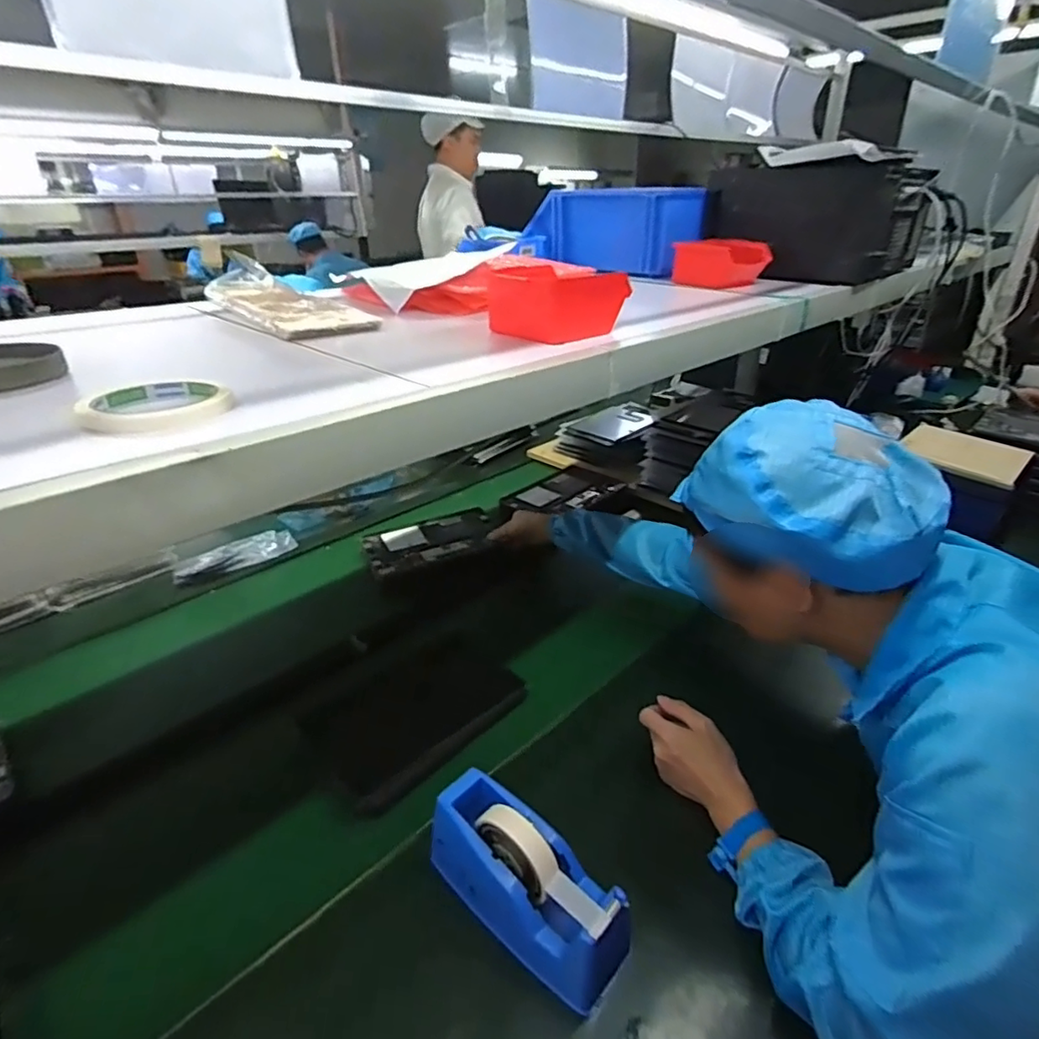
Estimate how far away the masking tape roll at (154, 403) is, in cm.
43.1
